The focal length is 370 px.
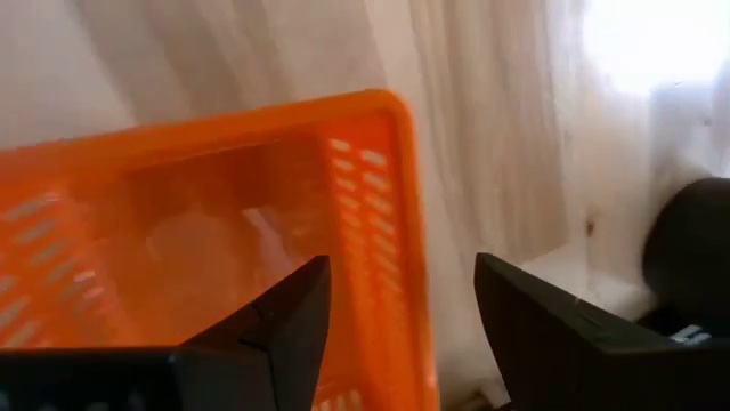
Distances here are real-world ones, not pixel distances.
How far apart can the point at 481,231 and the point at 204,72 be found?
134 mm

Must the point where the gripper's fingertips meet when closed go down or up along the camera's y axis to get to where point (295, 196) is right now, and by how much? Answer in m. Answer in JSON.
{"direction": "up", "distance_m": 0.022}

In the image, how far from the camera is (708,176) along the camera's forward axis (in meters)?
0.213

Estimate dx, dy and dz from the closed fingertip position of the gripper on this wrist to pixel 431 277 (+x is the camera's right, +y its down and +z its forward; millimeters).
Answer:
(18, 16, 68)

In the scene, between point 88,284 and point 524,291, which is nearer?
point 524,291

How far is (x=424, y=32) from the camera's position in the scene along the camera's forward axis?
13.9 centimetres

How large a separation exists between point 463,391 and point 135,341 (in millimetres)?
168

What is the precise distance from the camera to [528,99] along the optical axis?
16.2 centimetres

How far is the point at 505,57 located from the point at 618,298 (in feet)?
0.551

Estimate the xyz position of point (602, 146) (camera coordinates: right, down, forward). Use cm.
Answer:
(11.4, -2.9, 18.2)

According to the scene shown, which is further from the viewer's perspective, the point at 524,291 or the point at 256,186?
the point at 256,186

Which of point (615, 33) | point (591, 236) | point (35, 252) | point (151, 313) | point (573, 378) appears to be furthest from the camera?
point (591, 236)

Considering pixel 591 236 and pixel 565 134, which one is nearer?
pixel 565 134

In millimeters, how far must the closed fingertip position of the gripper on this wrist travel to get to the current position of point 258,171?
68

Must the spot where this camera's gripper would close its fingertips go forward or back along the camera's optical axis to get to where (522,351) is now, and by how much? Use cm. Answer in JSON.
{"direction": "back", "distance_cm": 3.1}

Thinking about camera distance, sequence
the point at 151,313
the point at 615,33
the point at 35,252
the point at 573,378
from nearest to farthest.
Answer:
the point at 573,378 → the point at 35,252 → the point at 151,313 → the point at 615,33

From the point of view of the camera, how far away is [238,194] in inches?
5.46

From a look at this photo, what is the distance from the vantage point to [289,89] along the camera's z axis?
0.131m

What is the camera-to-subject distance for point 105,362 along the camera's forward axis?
0.034 m

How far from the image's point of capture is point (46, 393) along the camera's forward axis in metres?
0.035

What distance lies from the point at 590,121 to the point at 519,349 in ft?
0.457

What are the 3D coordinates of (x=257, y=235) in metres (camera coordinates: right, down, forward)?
(-0.046, 0.012, 0.146)

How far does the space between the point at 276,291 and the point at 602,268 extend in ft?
0.668

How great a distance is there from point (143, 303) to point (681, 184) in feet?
0.908

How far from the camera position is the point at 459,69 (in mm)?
148

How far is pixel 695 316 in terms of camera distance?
22.3 cm

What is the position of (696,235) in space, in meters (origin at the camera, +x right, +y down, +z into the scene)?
(0.182, 0.017, 0.206)
